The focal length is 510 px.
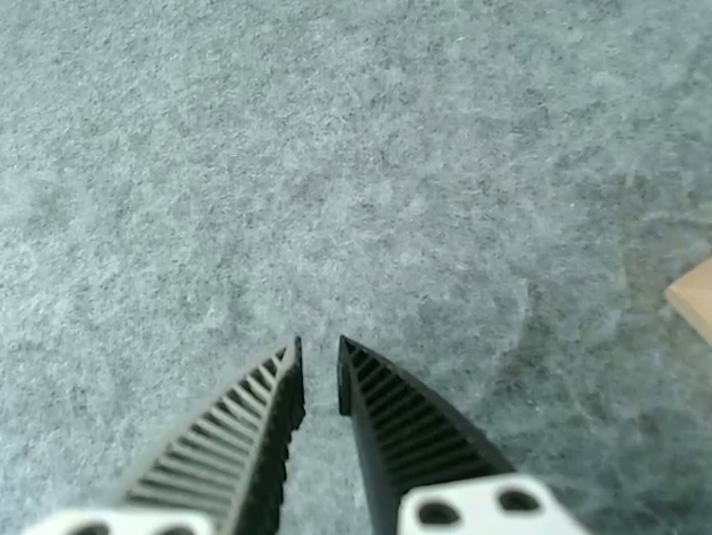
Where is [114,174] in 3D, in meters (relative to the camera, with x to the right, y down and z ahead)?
(-0.098, -0.038, 0.208)

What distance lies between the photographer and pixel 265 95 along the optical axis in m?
0.202

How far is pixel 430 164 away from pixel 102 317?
5.19 inches

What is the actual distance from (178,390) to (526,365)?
114mm

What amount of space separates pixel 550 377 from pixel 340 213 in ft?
0.278

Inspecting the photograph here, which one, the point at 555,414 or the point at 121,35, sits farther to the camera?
the point at 121,35

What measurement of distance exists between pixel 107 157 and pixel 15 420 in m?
0.107

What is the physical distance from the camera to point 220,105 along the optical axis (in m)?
0.206

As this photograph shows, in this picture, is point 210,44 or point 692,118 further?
point 210,44

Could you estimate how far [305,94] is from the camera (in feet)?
0.653

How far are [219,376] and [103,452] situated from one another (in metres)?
0.049

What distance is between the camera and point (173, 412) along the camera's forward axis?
6.84 inches

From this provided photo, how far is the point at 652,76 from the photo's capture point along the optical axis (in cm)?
17.2

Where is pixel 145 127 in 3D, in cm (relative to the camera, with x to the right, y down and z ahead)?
(-8.8, -5.9, 21.4)

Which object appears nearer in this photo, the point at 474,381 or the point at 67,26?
the point at 474,381

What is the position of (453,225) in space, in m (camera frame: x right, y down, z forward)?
(0.032, -0.014, 0.167)

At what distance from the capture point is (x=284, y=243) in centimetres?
18.2

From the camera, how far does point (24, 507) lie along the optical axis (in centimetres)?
17.8

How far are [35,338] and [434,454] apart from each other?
170 mm

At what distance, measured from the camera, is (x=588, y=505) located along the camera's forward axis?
139 mm

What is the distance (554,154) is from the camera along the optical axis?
170 millimetres
